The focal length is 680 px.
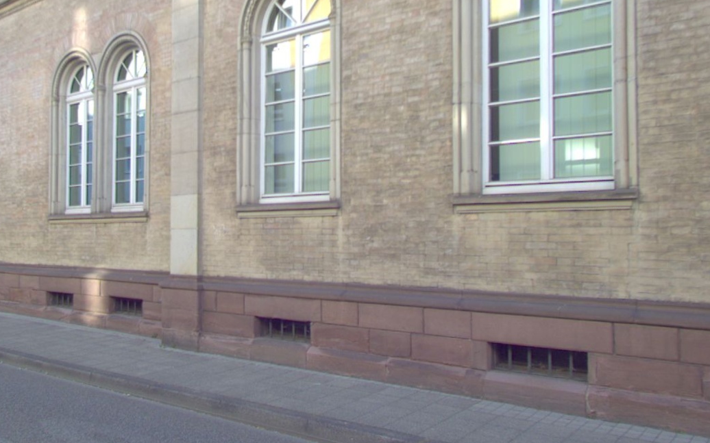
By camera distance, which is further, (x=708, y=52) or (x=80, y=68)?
(x=80, y=68)

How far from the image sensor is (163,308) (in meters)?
9.34

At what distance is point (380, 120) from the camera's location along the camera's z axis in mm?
7221

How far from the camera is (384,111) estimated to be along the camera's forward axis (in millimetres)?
7174

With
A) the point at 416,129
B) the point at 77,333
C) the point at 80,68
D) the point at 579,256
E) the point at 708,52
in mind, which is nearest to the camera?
the point at 708,52

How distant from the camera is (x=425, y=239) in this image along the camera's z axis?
6.89 metres

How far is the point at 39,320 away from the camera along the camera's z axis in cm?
1109

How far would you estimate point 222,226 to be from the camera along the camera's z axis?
332 inches

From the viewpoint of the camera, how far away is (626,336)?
5.82 metres

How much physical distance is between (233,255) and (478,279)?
3.16 metres

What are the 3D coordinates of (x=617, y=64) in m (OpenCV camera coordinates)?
(2.14, -1.27, 6.15)

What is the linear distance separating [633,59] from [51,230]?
30.3ft

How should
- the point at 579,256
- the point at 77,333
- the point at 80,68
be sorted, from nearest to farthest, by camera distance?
the point at 579,256, the point at 77,333, the point at 80,68

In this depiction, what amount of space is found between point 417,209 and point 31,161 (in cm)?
806

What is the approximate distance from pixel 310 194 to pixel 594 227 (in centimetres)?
312

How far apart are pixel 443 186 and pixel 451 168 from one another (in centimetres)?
19

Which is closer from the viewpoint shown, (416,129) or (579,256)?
(579,256)

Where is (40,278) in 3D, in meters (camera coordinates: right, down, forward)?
(-5.48, 0.97, 11.24)

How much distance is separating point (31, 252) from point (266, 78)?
6.08 metres

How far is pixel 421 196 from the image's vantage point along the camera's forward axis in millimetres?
6926

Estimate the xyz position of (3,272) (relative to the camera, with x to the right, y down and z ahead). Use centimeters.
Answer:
(-659, 93, 1199)

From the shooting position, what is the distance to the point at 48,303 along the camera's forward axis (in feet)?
36.8

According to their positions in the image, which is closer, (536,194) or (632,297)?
(632,297)
